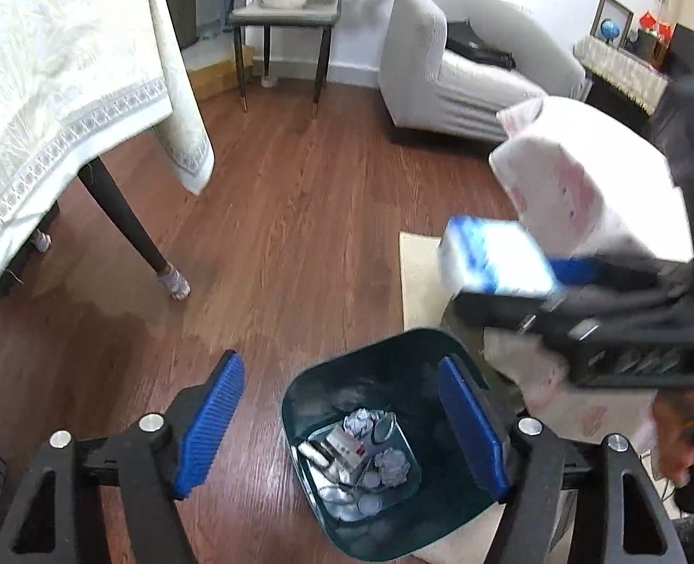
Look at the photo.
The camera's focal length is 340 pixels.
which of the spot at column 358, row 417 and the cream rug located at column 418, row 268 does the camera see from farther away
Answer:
Looks like the cream rug located at column 418, row 268.
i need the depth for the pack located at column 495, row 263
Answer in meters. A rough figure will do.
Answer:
I'd say 0.15 m.
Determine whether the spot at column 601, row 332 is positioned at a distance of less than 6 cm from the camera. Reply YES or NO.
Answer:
NO
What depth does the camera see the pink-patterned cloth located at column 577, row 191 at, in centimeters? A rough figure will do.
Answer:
I'd say 22 cm.
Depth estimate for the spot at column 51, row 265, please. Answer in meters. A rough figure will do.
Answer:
The spot at column 51, row 265 sits about 0.66 m away.
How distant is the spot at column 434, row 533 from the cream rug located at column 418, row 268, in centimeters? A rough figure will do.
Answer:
My estimate is 62 cm.
